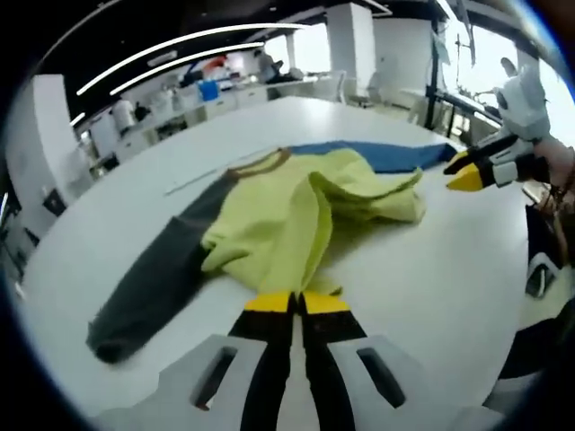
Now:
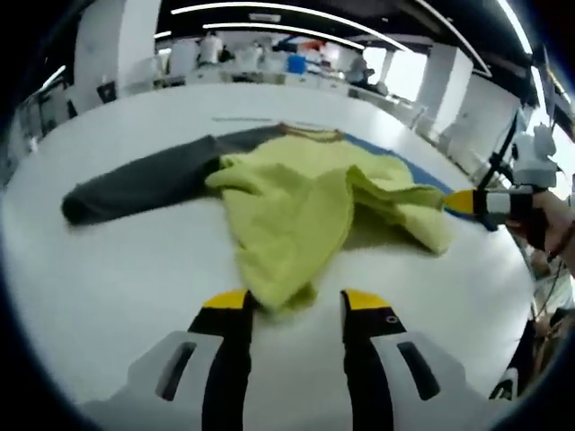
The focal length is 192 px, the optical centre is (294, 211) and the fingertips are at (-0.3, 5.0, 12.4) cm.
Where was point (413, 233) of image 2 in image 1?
[390, 216]
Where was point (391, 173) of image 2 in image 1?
[349, 173]
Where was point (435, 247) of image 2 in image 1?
[414, 217]
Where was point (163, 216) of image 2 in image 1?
[187, 317]
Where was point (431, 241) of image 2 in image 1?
[409, 214]
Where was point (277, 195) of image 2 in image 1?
[265, 247]
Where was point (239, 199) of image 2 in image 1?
[240, 265]
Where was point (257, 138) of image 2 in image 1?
[216, 198]
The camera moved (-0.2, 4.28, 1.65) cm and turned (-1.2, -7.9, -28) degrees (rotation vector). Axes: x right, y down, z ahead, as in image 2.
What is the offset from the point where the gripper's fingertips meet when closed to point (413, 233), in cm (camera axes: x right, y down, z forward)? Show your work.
Match in image 1: (390, 216)
Lens distortion: too large to triangulate
Depth by eye ≈ 17.9 cm
Right of the camera ≈ 13.1 cm
Down from the camera ≈ 2.4 cm
From the fingertips = (right, down, depth) - fingertips = (13.1, 2.4, 17.9) - (-0.3, 5.0, 12.4) = (13.4, -2.6, 5.5) cm
Between the fingers? no
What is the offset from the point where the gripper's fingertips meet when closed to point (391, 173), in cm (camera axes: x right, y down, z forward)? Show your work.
Match in image 1: (349, 173)
Lens distortion: too large to triangulate
Depth by eye ≈ 26.1 cm
Right of the camera ≈ 14.8 cm
Down from the camera ≈ -5.8 cm
From the fingertips = (right, down, depth) - fingertips = (14.8, -5.8, 26.1) - (-0.3, 5.0, 12.4) = (15.1, -10.8, 13.7) cm
Between the fingers? no
